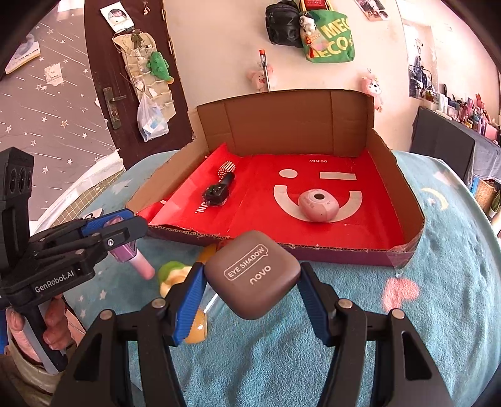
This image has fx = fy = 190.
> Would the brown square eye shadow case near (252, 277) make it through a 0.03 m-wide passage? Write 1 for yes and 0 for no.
0
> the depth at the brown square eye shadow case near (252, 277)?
4.0 in
